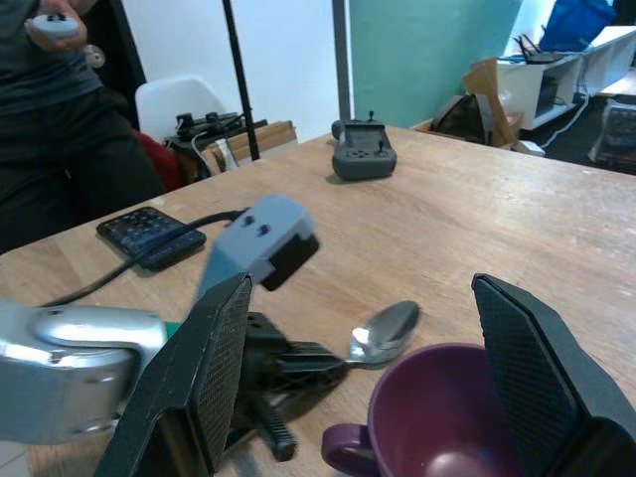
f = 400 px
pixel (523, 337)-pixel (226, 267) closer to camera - Pixel (523, 337)
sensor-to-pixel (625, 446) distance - 61 mm
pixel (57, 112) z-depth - 831 mm
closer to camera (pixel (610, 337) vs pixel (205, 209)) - Pixel (610, 337)
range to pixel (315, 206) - 518 mm
